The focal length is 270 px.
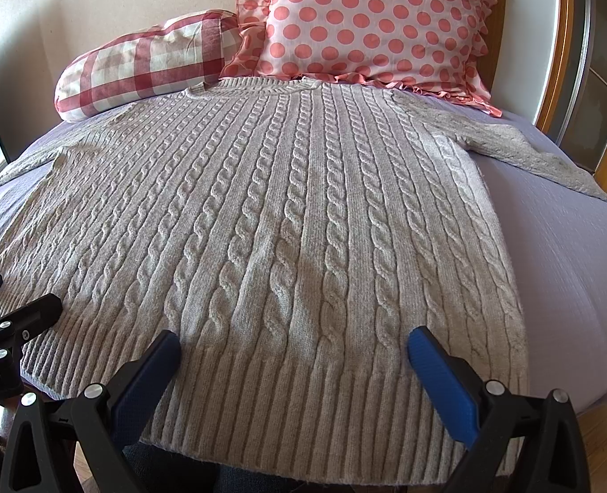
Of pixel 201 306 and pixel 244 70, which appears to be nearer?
pixel 201 306

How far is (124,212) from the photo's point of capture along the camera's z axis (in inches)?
6.58

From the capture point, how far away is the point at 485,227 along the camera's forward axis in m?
0.157

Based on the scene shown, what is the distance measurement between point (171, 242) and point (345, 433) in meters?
0.133

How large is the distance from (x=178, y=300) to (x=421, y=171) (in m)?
0.198

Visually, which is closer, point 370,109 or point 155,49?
point 370,109

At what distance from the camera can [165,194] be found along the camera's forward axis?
7.06 inches

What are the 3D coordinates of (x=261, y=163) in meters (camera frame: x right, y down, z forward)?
(-0.033, -0.065, 0.205)

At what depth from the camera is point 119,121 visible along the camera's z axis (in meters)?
0.314

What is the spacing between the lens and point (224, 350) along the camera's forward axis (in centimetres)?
10.6

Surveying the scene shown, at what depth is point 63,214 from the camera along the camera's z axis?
16.9cm

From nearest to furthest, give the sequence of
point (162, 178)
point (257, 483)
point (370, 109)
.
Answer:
point (257, 483) → point (162, 178) → point (370, 109)

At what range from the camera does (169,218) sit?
6.33 inches

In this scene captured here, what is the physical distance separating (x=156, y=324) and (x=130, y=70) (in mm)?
484

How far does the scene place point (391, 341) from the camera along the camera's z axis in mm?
109

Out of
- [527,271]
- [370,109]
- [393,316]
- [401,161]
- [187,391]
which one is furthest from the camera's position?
[370,109]

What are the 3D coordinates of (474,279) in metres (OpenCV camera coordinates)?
(0.095, 0.018, 0.131)

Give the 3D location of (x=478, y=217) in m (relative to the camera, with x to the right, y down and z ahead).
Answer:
(0.124, -0.021, 0.165)

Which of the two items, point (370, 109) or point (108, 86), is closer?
point (370, 109)

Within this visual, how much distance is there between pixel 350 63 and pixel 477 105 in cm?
25.0

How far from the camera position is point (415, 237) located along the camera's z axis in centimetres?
15.2

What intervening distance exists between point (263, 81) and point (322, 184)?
0.314 metres

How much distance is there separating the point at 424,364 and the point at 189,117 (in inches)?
13.48
